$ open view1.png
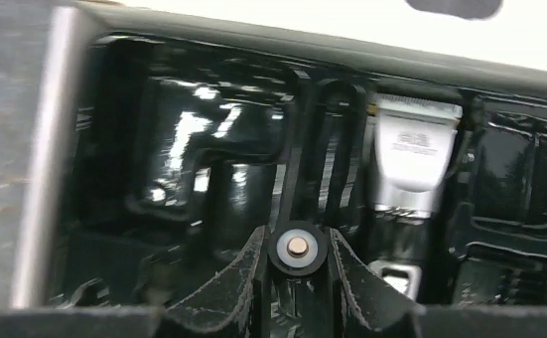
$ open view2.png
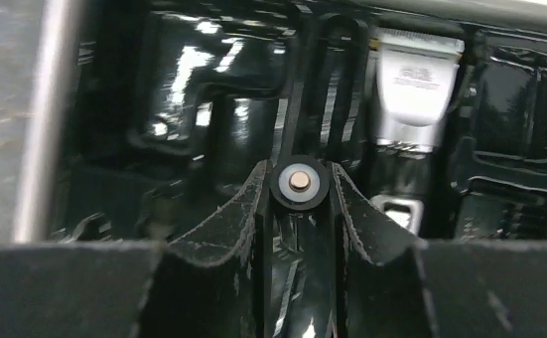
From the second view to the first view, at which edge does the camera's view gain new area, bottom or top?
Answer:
Top
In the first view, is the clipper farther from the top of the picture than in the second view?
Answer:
Yes
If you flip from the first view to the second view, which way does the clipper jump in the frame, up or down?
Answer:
Up
